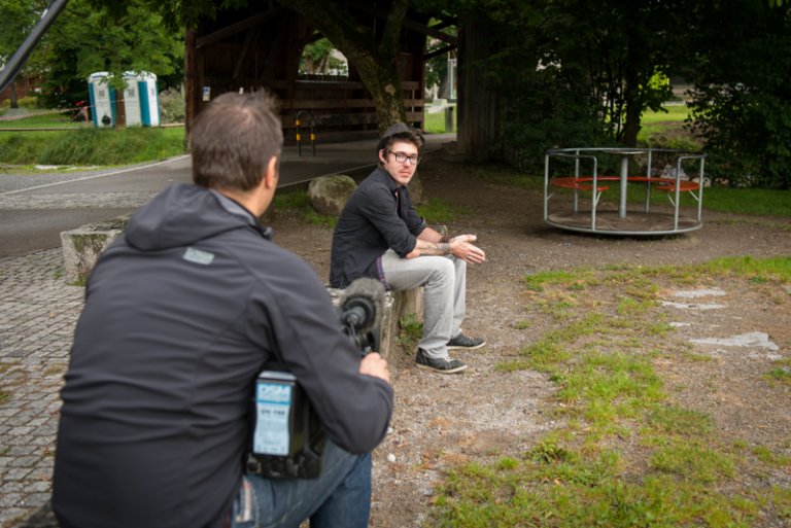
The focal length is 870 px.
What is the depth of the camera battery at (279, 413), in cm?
196.6
